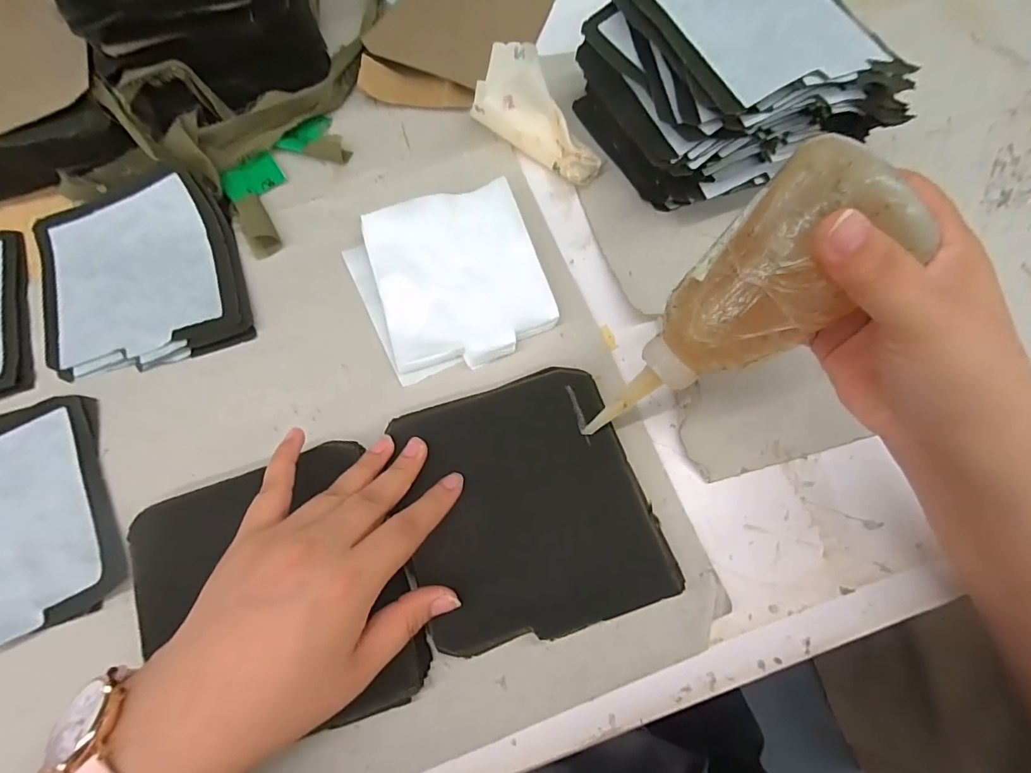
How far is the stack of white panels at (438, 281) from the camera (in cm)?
32.6
